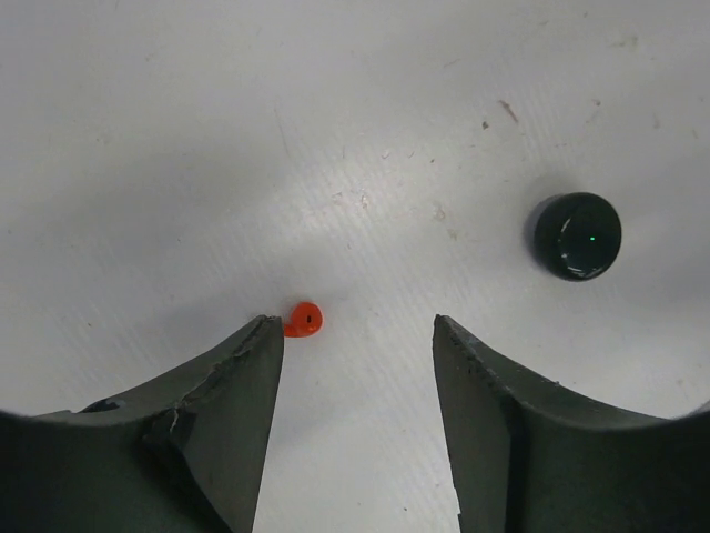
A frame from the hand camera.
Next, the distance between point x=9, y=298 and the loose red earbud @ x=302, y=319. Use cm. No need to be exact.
Approx. 13 centimeters
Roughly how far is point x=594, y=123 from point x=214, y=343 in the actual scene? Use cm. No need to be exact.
Approx. 24 centimeters
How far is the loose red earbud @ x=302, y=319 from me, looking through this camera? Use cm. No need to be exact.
Approx. 21 centimeters
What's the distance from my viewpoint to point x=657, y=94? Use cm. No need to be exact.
Approx. 25 centimeters
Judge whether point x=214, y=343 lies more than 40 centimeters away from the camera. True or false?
False
